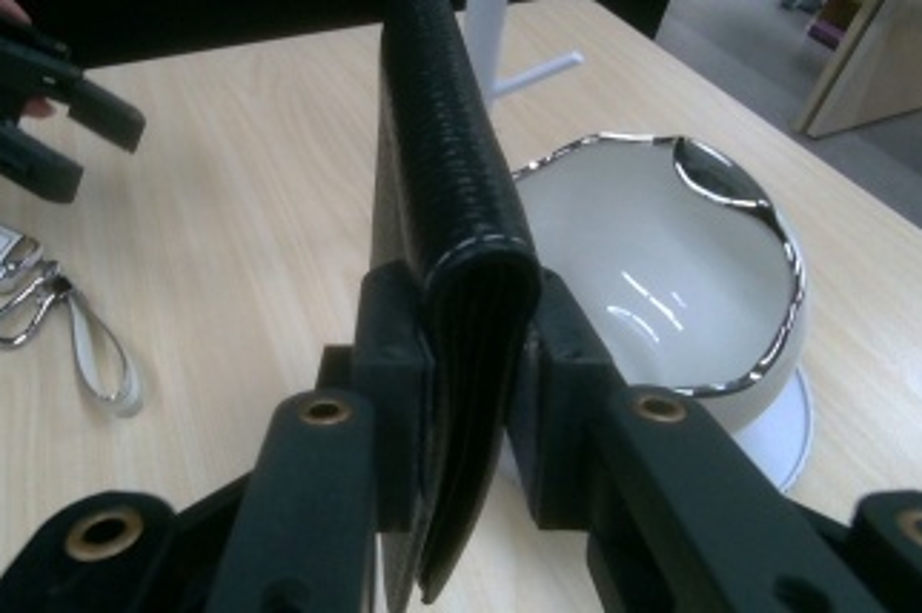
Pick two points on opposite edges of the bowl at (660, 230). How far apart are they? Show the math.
Real size ≈ 12.0 cm
Edges: (590, 137), (774, 397)
Apparent size = sqrt((774 - 590)^2 + (397 - 137)^2) = 319 px
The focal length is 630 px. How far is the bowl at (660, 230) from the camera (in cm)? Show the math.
Depth = focal length * real size / apparent size = 630 * 12.0 / 319 = 23.7 cm
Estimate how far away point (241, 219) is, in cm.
37.5
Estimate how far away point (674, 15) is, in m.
2.051
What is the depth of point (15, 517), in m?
0.250
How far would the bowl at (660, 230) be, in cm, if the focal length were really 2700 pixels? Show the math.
Depth = focal length * real size / apparent size = 2700 * 12.0 / 319 = 101.6 cm
